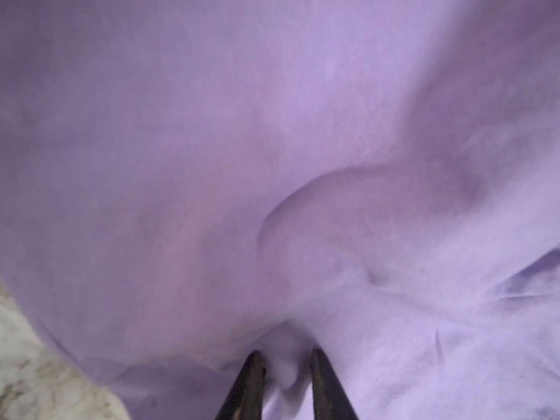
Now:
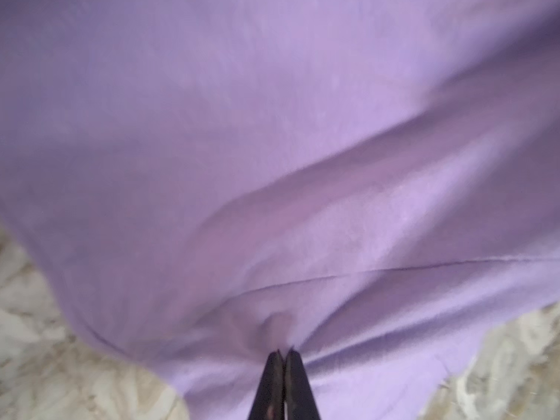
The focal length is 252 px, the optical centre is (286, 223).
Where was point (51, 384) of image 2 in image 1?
[67, 387]
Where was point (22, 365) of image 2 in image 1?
[40, 367]
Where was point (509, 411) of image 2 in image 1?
out of view
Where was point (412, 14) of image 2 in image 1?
out of view
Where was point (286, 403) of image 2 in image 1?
on the gripper
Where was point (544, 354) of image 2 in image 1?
out of view
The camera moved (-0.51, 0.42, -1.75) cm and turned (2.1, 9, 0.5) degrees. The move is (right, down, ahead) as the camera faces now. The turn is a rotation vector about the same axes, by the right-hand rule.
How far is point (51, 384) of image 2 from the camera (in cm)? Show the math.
Match in image 1: (67, 387)
Lens distortion: small, but non-square pixels can throw off triangulation
Estimated depth ≈ 9.4 cm
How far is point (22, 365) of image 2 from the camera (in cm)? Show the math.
Match in image 1: (40, 367)
Lens distortion: small, but non-square pixels can throw off triangulation
Estimated depth ≈ 9.0 cm
